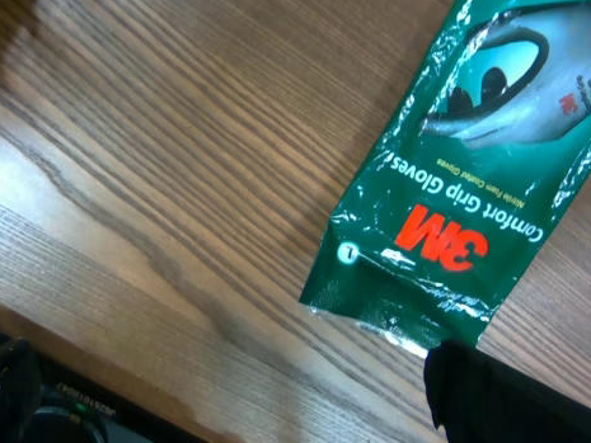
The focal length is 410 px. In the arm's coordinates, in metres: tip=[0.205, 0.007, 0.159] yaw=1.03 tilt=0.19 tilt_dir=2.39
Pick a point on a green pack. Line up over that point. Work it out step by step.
Green pack: at (524, 94)
Going straight down, the gripper lands at: (226, 194)
Offset right in the image ≈ 0.171 m
Offset up in the image ≈ 0.064 m
Image right, in the arm's axes = (cos(yaw), sin(yaw)) = (cos(1.03), sin(1.03)) = (0.515, 0.857)
Image up, in the arm's axes = (-sin(yaw), cos(yaw)) = (-0.857, 0.515)
Move = offset right · image right + offset up · image up = 0.171 · (0.515, 0.857) + 0.064 · (-0.857, 0.515) = (0.033, 0.180) m
Goal = tip + move = (0.205, 0.007) + (0.033, 0.180) = (0.238, 0.187) m
Length of the move = √(0.033² + 0.180²) = 0.183 m
Lined up to begin with (within 0.02 m)? 0.183 ≥ 0.02, so no
